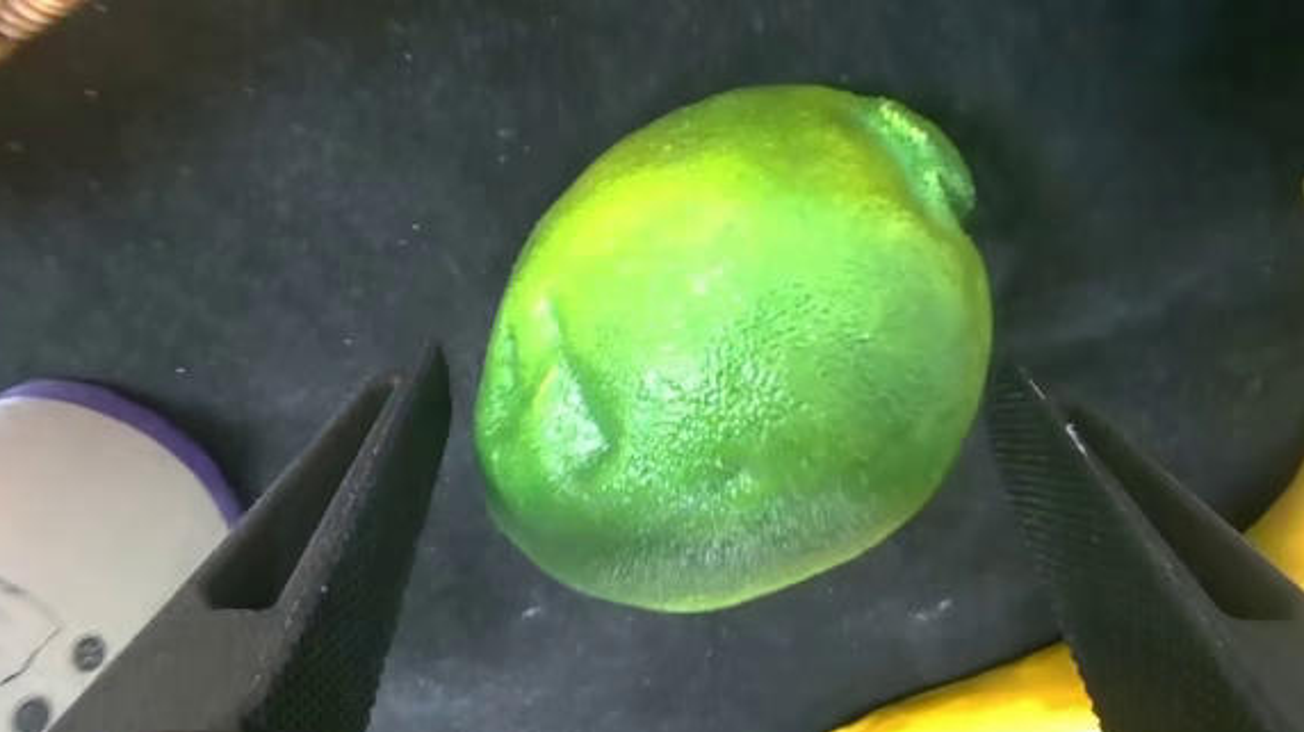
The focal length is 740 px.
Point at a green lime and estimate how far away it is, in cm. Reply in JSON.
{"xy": [735, 343], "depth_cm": 7.6}
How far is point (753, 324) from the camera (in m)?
0.076
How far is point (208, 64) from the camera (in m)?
0.118
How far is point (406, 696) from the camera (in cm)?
19.8
